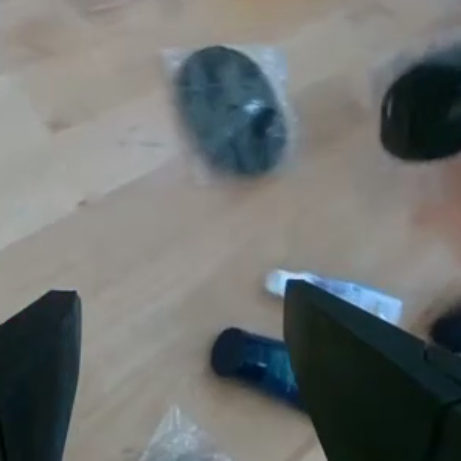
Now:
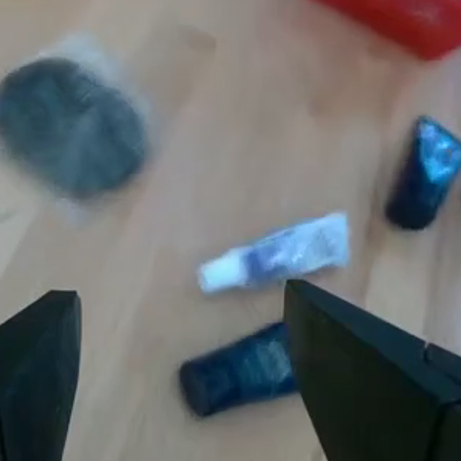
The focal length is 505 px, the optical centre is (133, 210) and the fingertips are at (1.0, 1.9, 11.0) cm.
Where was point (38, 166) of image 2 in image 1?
[193, 122]
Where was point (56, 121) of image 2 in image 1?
[225, 99]
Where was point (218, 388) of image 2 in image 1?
[252, 358]
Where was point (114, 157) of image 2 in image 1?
[254, 151]
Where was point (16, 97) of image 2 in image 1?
[205, 66]
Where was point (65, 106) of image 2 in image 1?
[238, 93]
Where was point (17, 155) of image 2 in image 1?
[183, 106]
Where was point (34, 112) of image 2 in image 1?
[213, 84]
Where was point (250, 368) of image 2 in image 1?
[278, 362]
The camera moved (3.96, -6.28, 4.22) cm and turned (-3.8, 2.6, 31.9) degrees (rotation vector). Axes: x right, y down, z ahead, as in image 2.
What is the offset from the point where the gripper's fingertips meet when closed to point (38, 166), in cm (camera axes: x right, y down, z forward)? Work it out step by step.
Same point in image 1: (193, 122)
Lens distortion: small
Corrected for the turn = (193, 122) rotated by (3.8, -2.6, -31.9) degrees = (106, 76)
Disparity in y = 76 - 166 = -90 px
Pixels from centre = 76 - 210 = -134 px
Depth = (focal length * move down - pixels from centre * move ahead) / disparity = (505 * (-6.28) - (-134) * 4.22) / (-90) = (-3171.4 - (-565.48)) / (-90) = -2605.92 / (-90) = 29.0 cm
Right of the camera = (x - centre x) * depth / focal length = (38 - 133) * 29.0 / 505 = -5.5 cm
Down from the camera = (y - centre y) * depth / focal length = (166 - 210) * 29.0 / 505 = -2.5 cm
Offset = (right, down, depth) - fingertips = (-5.5, -2.5, 29.0) - (1.0, 1.9, 11.0) = (-6.5, -4.4, 18.0) cm
Between the fingers? no
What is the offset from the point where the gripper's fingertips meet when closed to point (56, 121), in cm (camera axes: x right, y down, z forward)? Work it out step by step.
Same point in image 1: (225, 99)
Lens distortion: small
Corrected for the turn = (225, 99) rotated by (3.8, -2.6, -31.9) degrees = (122, 39)
Disparity in y = 39 - 121 = -82 px
Pixels from centre = 39 - 210 = -171 px
Depth = (focal length * move down - pixels from centre * move ahead) / disparity = (505 * (-6.28) - (-171) * 4.22) / (-82) = (-3171.4 - (-721.62)) / (-82) = -2449.78 / (-82) = 29.9 cm
Right of the camera = (x - centre x) * depth / focal length = (56 - 133) * 29.9 / 505 = -4.6 cm
Down from the camera = (y - centre y) * depth / focal length = (121 - 210) * 29.9 / 505 = -5.3 cm
Offset = (right, down, depth) - fingertips = (-4.6, -5.3, 29.9) - (1.0, 1.9, 11.0) = (-5.6, -7.2, 18.9) cm
Between the fingers? no
